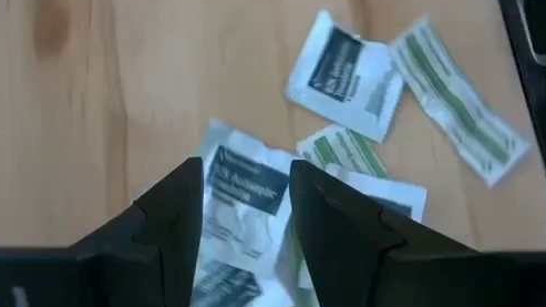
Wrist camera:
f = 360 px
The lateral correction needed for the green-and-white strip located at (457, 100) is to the right.
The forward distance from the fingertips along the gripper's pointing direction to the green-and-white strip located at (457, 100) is 0.09 m.
